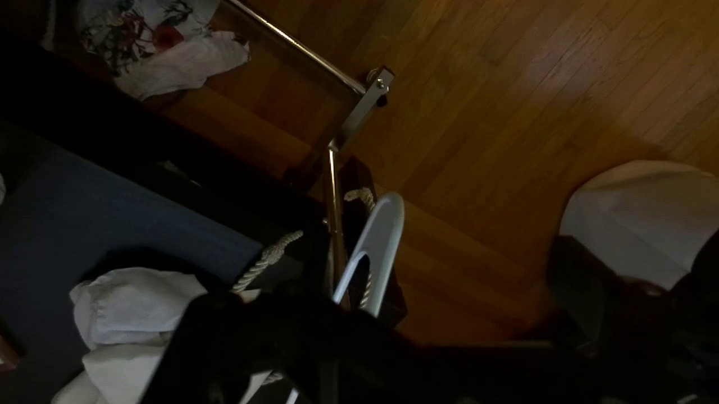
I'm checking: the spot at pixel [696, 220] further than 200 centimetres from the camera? no
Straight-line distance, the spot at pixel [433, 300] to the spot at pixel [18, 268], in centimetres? 91.9 centimetres
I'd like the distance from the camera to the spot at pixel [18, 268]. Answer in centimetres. It's roughly 43.7 centimetres from the lens.
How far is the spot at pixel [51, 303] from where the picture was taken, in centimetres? About 46.5 centimetres.
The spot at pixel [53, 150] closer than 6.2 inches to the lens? no
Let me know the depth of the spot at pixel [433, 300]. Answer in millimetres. 1136 millimetres.
